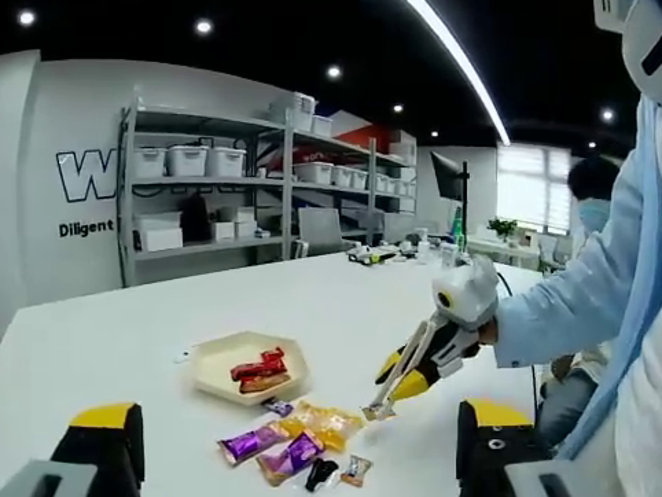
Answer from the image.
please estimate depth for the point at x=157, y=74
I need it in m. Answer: 2.17 metres
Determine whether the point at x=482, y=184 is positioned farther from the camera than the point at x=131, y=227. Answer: Yep
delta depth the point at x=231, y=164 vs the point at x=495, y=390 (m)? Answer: 1.87 metres
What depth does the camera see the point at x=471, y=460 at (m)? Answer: 0.06 metres
